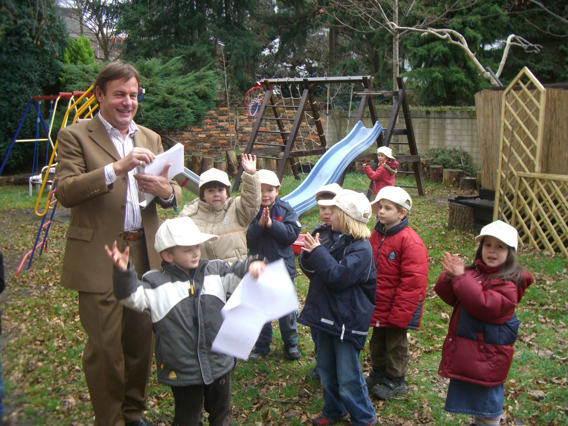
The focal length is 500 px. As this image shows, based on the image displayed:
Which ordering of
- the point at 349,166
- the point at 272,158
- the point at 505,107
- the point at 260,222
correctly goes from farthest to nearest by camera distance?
the point at 349,166
the point at 272,158
the point at 505,107
the point at 260,222

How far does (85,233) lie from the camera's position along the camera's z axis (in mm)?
2545

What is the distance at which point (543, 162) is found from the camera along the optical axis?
7.00 metres

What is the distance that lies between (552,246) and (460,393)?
4524 mm

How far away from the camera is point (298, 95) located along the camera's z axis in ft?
58.4

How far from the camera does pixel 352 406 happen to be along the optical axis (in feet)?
9.45

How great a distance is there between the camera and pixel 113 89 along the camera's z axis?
2527mm

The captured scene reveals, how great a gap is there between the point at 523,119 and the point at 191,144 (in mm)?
9563

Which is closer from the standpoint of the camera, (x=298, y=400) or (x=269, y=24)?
(x=298, y=400)

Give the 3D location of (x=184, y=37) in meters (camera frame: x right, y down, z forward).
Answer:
(-3.39, -5.99, 16.89)

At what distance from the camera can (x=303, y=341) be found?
4340mm

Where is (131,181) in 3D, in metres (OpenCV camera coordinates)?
(-0.83, -0.17, 2.69)

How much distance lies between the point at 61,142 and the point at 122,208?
447 mm

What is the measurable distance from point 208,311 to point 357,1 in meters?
13.0

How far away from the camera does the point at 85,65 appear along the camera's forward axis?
12078 mm

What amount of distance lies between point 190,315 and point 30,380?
194cm

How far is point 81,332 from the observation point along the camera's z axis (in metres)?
4.43

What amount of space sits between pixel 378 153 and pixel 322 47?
14.4 metres

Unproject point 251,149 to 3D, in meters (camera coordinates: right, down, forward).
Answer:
(-0.67, -1.29, 10.12)

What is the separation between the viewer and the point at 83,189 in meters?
2.38

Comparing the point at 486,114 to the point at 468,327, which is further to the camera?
the point at 486,114

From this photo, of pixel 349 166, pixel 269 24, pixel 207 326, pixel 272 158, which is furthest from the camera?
pixel 269 24
